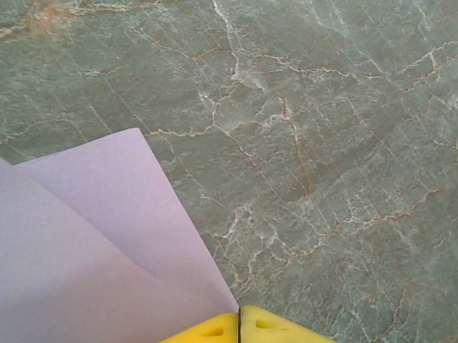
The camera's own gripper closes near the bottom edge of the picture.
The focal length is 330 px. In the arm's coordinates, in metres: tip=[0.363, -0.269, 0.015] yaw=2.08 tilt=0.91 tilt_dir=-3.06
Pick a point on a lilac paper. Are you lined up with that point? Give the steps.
Lilac paper: at (111, 177)
Spot straight below the gripper: (238, 326)
Offset right in the image ≈ -0.040 m
Offset up in the image ≈ 0.039 m
Image right, in the arm's axes = (cos(yaw), sin(yaw)) = (cos(2.08), sin(2.08)) = (-0.487, 0.873)
Image up, in the arm's axes = (-sin(yaw), cos(yaw)) = (-0.873, -0.487)
Move = offset right × image right + offset up × image up = -0.040 × (-0.487, 0.873) + 0.039 × (-0.873, -0.487) = (-0.015, -0.054) m
New position = tip + move = (0.363, -0.269) + (-0.015, -0.054) = (0.348, -0.323) m
Distance to move = √((-0.015)² + (-0.054)²) = 0.056 m
Lined up (within 0.02 m)? 0.056 ≥ 0.02, so no
